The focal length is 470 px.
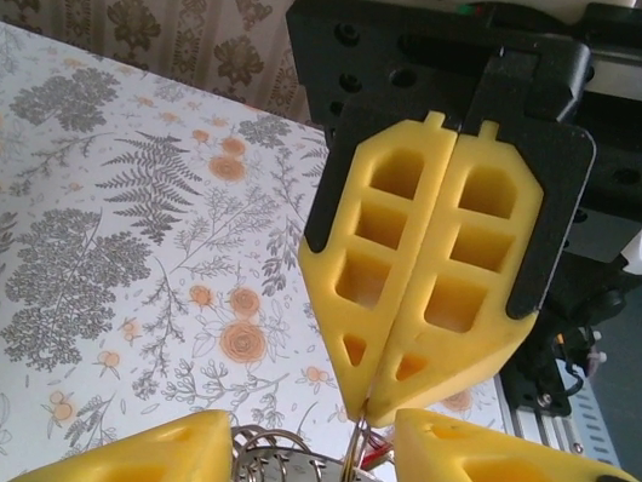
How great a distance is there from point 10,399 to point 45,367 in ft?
0.10

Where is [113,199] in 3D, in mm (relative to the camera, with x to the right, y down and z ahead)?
(-198, -40, 444)

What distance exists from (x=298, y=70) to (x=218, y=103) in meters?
0.50

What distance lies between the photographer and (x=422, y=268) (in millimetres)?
96

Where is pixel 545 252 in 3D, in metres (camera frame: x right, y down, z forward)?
(0.043, 0.002, 0.091)

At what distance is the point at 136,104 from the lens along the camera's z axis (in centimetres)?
54.4

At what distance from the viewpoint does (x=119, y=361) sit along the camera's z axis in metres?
0.35

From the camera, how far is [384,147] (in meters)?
0.10

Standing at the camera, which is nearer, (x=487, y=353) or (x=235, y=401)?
(x=487, y=353)

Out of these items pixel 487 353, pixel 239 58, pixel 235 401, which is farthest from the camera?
pixel 239 58

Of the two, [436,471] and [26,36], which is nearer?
[436,471]

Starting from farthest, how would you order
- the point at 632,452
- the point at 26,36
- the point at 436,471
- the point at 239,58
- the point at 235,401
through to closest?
1. the point at 239,58
2. the point at 26,36
3. the point at 632,452
4. the point at 235,401
5. the point at 436,471

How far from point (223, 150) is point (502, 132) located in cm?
48.0

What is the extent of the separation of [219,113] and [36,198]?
0.821ft

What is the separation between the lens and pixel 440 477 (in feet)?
0.22

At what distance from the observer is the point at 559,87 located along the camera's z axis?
9.8 cm

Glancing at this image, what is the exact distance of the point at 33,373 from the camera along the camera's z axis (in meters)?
0.32

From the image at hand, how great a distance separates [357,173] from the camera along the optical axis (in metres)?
0.10

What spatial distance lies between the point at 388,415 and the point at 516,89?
7.2 cm

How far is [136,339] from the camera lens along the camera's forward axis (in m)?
0.36

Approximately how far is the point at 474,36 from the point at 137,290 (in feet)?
1.15

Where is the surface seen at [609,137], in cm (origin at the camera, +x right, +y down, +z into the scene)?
(7.1, -2.5, 11.8)

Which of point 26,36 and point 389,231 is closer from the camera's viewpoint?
point 389,231
